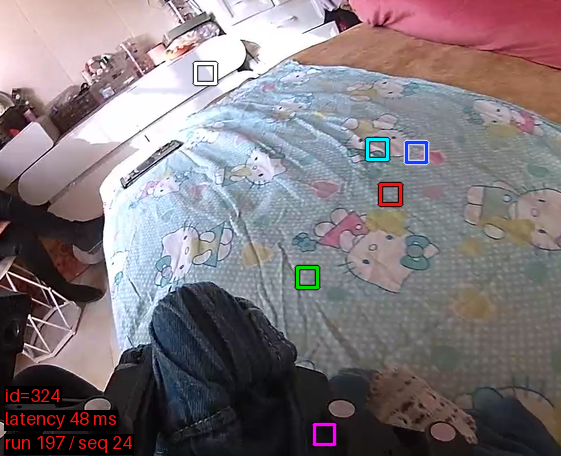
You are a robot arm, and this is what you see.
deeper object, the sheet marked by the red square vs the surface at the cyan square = surface at the cyan square
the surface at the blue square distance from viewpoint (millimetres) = 379
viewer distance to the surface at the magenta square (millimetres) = 71
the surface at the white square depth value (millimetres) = 1416
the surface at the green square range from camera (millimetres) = 310
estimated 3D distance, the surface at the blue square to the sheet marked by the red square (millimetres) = 79
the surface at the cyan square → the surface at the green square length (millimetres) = 198
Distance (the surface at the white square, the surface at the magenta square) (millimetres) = 1570
